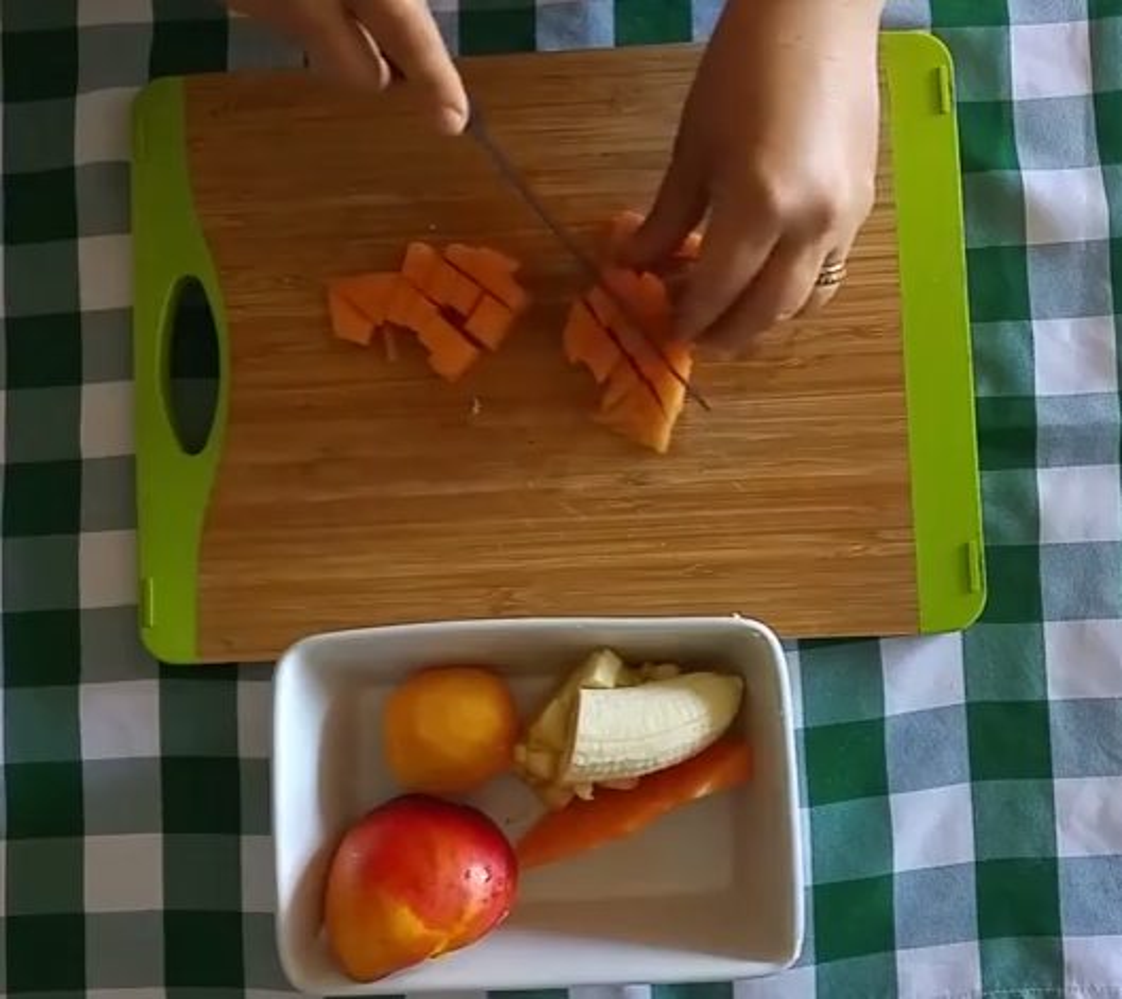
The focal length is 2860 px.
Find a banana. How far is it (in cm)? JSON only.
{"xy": [622, 726], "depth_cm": 124.7}
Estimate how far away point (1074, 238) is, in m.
1.352
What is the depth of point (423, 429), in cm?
132.9
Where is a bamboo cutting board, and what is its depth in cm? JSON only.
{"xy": [516, 431], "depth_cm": 132.5}
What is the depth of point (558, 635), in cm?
126.9
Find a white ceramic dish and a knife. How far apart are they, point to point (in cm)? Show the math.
White ceramic dish: pixel (575, 902), depth ≈ 130.0 cm
Knife: pixel (567, 240), depth ≈ 131.6 cm
Offset across the image ≈ 30.2 cm
Depth offset = 131.6 - 130.0 = 1.6 cm
Distance = √(offset across the image² + depth offset²) = √(30.2² + 1.6²) = 30.2 cm
